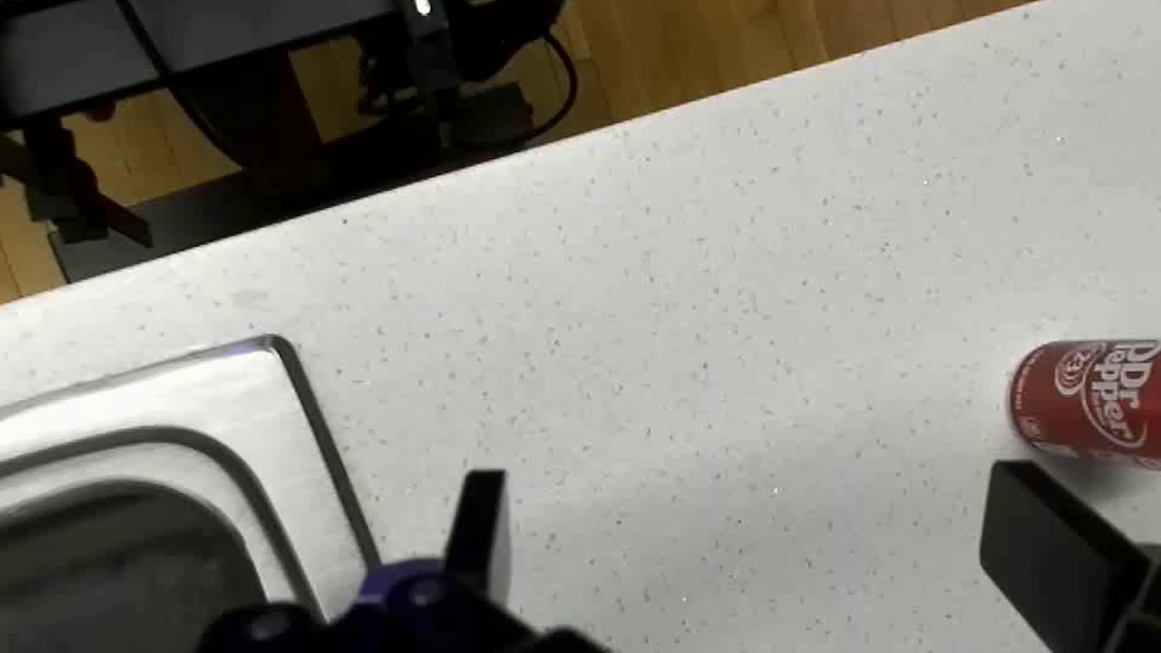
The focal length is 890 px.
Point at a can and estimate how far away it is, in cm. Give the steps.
Pixel: (1114, 406)
Endpoints: (1155, 338), (1155, 468)
Size in pixels = 468 − 338 = 130 px
True size ≈ 5.6 cm
Depth = focal length × true size ÷ size in pixels = 890 × 5.6 ÷ 130 = 38.3 cm
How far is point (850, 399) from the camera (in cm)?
43.4
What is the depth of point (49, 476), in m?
0.35
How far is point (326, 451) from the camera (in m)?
0.38
